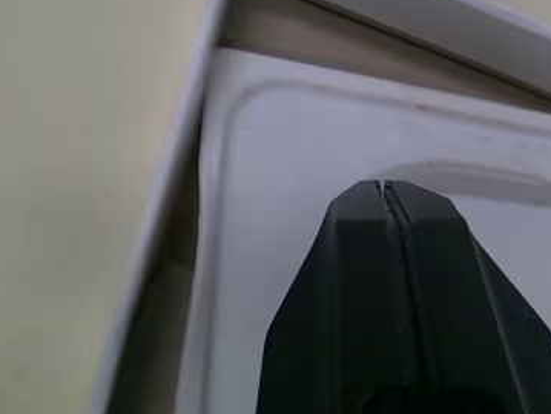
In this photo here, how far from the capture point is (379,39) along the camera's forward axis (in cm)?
13.8

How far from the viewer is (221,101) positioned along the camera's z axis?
0.342 ft

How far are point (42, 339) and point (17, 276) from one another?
1.2 cm

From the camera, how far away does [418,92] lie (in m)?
0.119

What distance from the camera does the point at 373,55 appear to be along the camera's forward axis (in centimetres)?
13.6

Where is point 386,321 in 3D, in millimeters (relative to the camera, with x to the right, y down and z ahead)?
(11, 12, 62)

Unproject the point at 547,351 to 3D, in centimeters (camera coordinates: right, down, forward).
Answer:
(2.8, 1.5, 6.2)

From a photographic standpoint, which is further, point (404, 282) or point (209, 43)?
point (209, 43)

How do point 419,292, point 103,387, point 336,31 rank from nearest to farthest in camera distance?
point 419,292, point 103,387, point 336,31

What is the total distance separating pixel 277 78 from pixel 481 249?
5.3 cm

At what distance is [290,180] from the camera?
4.07 inches

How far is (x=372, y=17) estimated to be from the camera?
135 millimetres

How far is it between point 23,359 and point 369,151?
0.223 feet

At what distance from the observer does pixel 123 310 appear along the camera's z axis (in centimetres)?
9.8

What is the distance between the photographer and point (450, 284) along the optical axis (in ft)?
0.215

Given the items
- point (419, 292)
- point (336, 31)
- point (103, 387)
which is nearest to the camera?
point (419, 292)

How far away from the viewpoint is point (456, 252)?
0.069 m

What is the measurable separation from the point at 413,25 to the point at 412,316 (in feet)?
0.298

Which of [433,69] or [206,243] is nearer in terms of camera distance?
[206,243]

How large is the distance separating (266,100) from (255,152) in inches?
0.41

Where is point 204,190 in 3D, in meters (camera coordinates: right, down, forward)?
(-0.011, -0.003, 0.100)

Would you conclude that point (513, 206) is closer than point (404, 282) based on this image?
No

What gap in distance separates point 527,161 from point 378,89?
0.111ft
